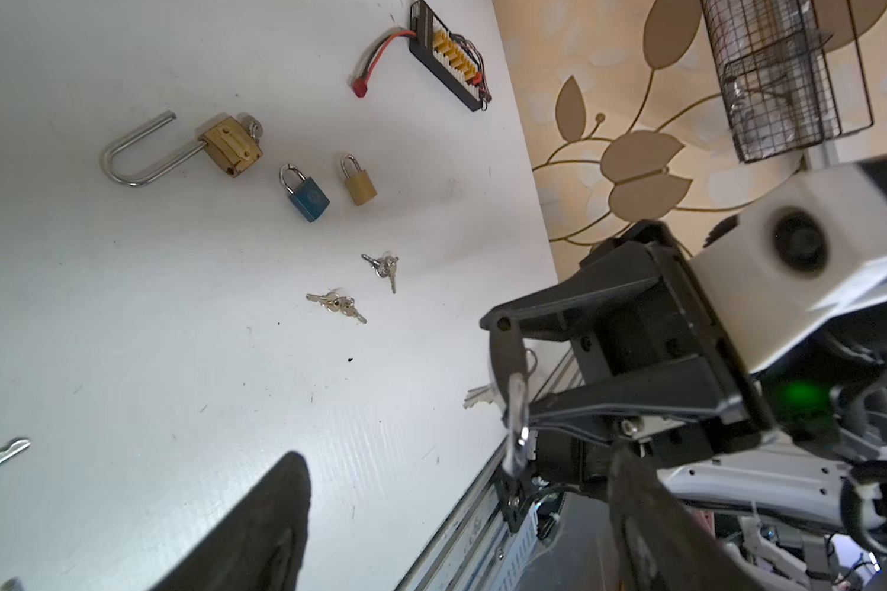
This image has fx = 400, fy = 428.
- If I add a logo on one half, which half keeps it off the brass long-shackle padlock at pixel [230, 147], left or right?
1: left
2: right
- 2
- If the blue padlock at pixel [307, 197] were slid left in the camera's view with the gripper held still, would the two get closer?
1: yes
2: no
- 2
